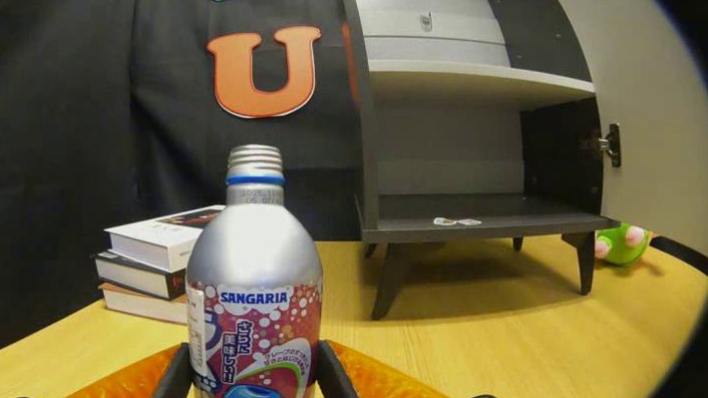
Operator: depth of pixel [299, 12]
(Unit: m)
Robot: 0.711 m
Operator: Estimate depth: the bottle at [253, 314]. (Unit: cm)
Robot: 10.1 cm
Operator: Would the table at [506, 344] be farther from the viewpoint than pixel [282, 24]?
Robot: no
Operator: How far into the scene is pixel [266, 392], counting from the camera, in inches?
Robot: 3.9 in
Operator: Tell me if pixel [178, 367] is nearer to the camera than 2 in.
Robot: no
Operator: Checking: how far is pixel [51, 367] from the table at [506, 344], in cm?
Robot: 48.6 cm
